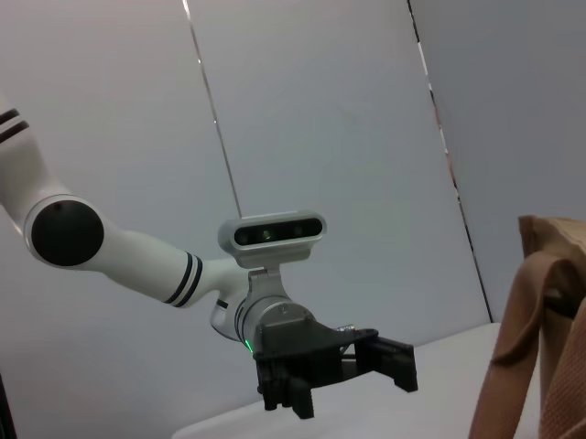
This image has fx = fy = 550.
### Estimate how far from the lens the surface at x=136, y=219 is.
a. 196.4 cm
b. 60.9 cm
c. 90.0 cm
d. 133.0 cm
c.

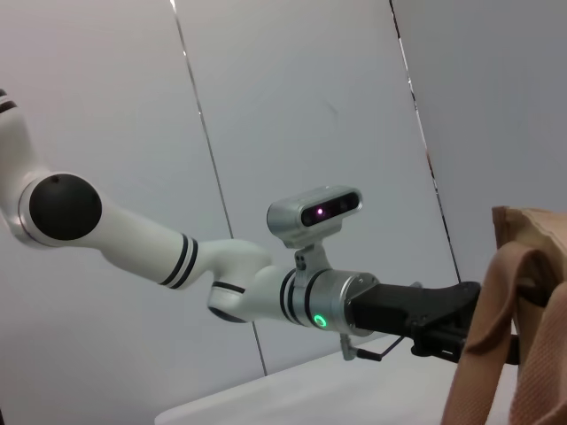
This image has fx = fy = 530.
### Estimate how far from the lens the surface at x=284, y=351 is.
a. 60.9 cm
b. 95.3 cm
b.

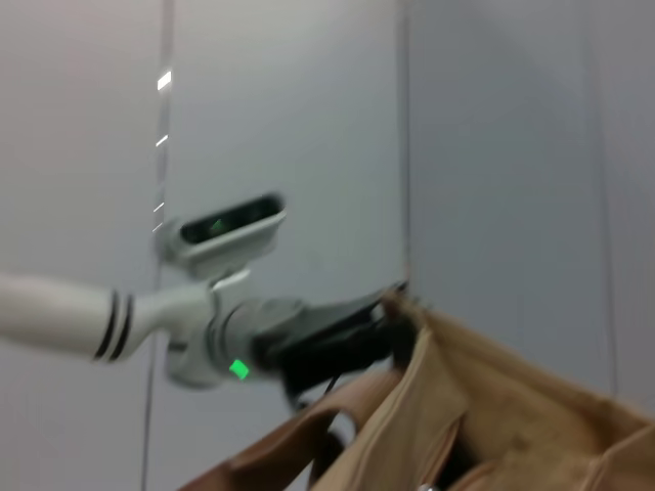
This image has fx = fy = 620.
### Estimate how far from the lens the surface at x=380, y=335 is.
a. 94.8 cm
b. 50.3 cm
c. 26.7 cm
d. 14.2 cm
c.

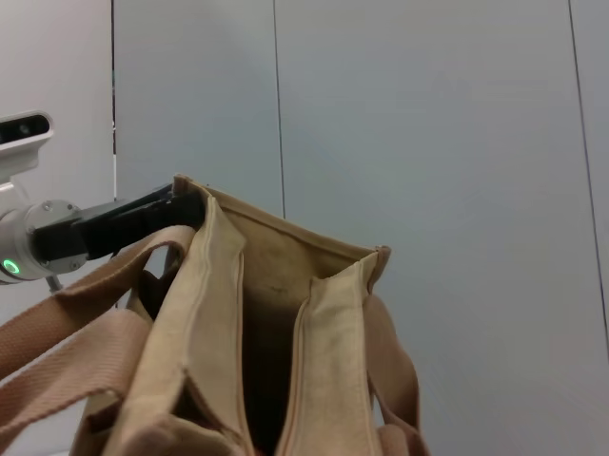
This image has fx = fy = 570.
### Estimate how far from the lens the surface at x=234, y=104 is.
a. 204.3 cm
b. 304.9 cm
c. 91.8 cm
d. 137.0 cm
c.

